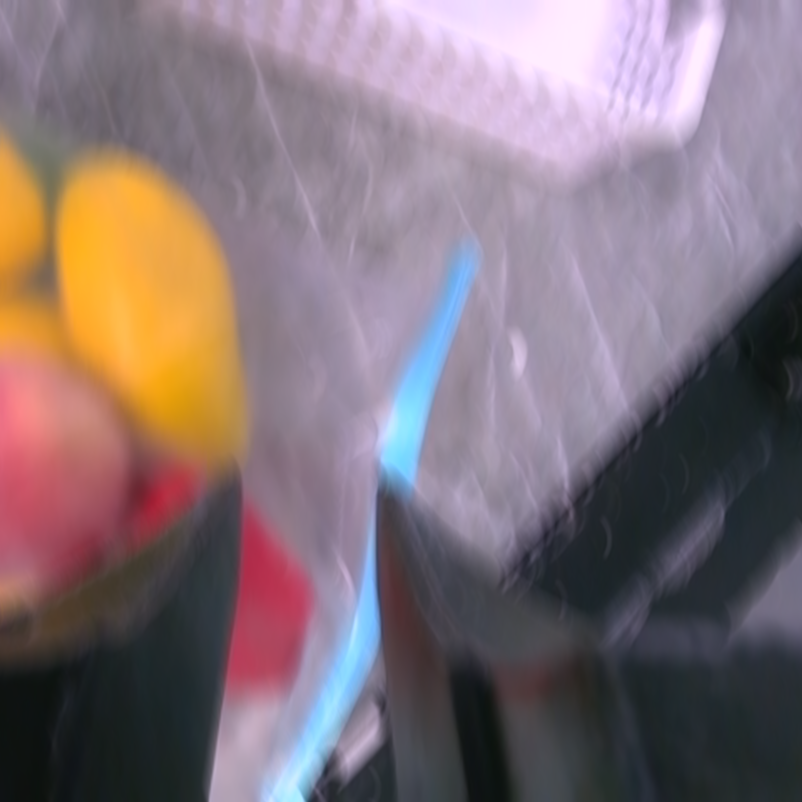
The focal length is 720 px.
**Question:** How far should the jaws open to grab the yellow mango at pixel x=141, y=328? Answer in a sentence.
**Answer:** The real-world width of the yellow mango at pixel x=141, y=328 is close to 5.8 centimeters.

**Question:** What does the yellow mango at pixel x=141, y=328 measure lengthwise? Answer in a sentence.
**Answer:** The estimate for the length of the yellow mango at pixel x=141, y=328 is 10.9 centimeters.

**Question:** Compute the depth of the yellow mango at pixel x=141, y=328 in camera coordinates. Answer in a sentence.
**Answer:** The yellow mango at pixel x=141, y=328 sits 23.6 centimeters from the camera.

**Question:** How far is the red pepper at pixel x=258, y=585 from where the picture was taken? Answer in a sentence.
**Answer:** The camera depth at the red pepper at pixel x=258, y=585 is 24.3 centimeters.

